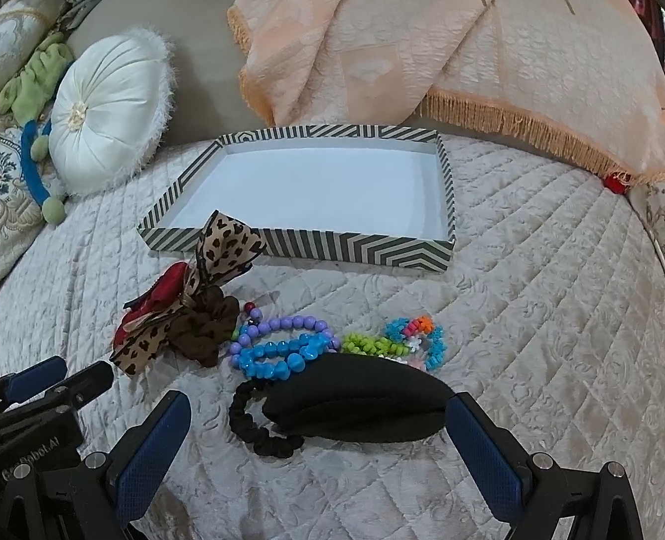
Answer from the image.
Comparing how far pixel (407, 293) and pixel (232, 391) are from the camera, the nearer is pixel (232, 391).
Comparing how far pixel (127, 123) and pixel (280, 342) are from the camera, the nearer is pixel (280, 342).
Comparing how far pixel (290, 475) and pixel (329, 323) are from the camera, the nearer is pixel (290, 475).
Pixel (379, 346) is at a depth of 20.3 cm.
